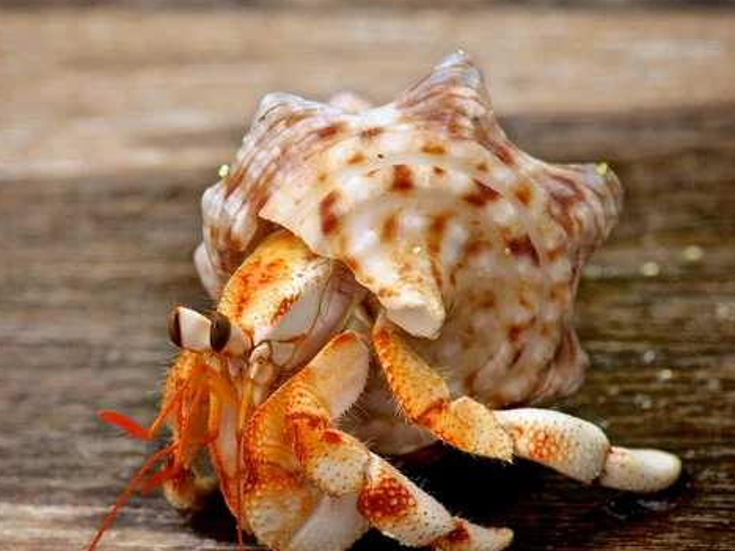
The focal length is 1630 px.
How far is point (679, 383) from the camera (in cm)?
21.0
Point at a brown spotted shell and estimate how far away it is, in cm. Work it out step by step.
Pixel: (429, 225)
Edges: (247, 137), (574, 297)
Size in pixels = √((574 − 247)² + (297 − 137)²) = 364 px
Real size ≈ 4.0 cm
Distance = focal length × real size / size in pixels = 1630 × 4.0 / 364 = 17.9 cm
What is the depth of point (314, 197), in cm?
17.5
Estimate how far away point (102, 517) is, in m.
0.191
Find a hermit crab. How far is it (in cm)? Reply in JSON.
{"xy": [385, 322], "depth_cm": 17.9}
